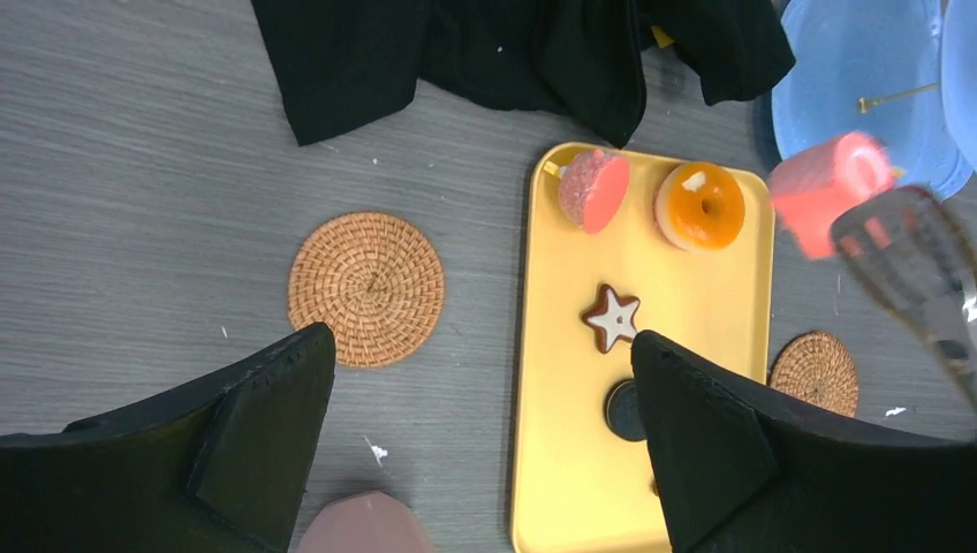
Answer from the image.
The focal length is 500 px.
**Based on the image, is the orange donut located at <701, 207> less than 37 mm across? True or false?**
False

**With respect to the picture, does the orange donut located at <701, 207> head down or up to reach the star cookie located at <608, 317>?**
down

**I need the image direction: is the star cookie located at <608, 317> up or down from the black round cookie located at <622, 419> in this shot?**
up

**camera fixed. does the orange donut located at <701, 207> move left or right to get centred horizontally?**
left

